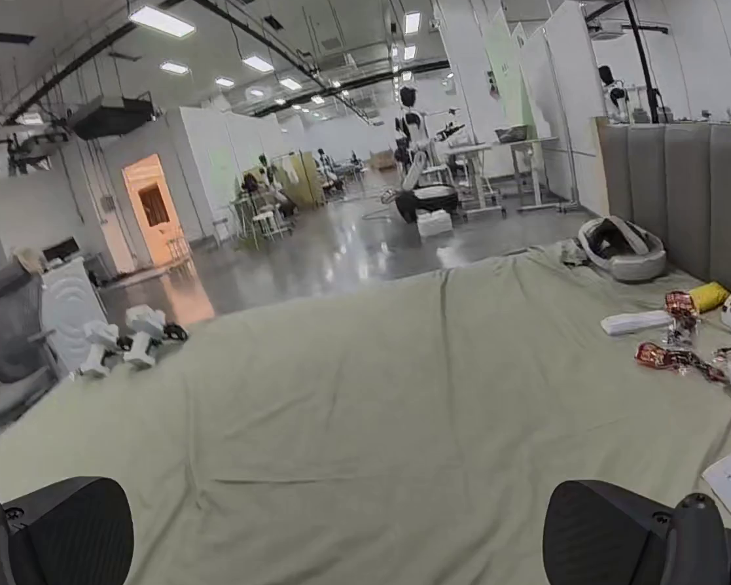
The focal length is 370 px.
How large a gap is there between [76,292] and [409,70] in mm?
7310

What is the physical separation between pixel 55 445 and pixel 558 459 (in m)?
1.053

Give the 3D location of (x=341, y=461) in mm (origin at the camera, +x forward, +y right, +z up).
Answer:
(496, -31, -242)

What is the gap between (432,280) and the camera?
108.9cm

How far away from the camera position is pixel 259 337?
99.9 centimetres

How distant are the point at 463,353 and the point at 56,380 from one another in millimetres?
1843

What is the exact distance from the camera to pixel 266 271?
4.088 m

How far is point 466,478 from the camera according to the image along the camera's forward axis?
41.8 cm

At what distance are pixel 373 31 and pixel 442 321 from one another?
839.1cm

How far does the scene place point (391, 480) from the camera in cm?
44.5

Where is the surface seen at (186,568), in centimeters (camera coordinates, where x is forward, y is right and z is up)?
(34.1, -21.7, -34.3)

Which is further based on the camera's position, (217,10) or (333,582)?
(217,10)

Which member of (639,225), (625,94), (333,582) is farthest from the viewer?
(625,94)

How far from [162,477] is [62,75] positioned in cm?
627.9

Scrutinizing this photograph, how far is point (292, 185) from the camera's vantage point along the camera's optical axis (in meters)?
7.445

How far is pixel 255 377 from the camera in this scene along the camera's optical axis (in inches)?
30.95

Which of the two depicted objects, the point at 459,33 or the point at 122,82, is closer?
the point at 459,33

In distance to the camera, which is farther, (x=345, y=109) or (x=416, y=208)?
(x=345, y=109)

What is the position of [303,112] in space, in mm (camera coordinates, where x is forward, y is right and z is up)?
(7408, -1271, 3900)

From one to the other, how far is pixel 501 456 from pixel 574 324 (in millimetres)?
367

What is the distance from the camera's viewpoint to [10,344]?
140.7 centimetres

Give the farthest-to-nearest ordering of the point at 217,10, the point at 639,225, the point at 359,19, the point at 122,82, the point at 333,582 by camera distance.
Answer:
the point at 359,19
the point at 122,82
the point at 217,10
the point at 639,225
the point at 333,582

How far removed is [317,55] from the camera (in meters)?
7.308
